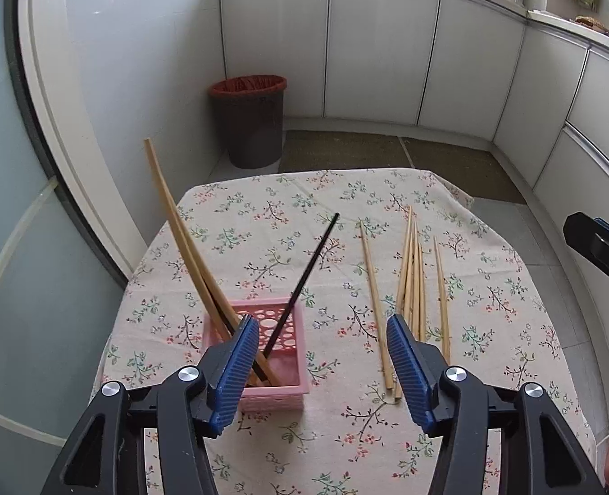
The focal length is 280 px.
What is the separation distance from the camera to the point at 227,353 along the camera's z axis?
0.296 ft

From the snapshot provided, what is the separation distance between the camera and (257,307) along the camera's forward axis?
0.711 feet

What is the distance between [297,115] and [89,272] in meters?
1.005

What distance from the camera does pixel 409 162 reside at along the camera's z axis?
39.36 inches

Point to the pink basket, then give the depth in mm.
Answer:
(279,318), 213 mm

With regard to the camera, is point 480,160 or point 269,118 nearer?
point 269,118

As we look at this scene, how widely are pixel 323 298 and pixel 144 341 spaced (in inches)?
9.03

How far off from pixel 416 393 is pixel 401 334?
0.093ft

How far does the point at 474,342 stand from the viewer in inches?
10.87

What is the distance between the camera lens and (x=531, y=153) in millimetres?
758

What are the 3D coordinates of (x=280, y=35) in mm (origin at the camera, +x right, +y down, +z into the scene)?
(-105, -780, 805)

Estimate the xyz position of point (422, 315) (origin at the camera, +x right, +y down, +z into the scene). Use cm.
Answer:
(13.9, 8.0, 30.1)

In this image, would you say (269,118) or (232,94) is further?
(269,118)

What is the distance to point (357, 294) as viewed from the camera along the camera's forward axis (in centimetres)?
33.0

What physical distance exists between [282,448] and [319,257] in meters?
0.240

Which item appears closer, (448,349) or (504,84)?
(448,349)

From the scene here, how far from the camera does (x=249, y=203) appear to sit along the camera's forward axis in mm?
437

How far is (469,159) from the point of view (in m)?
1.038
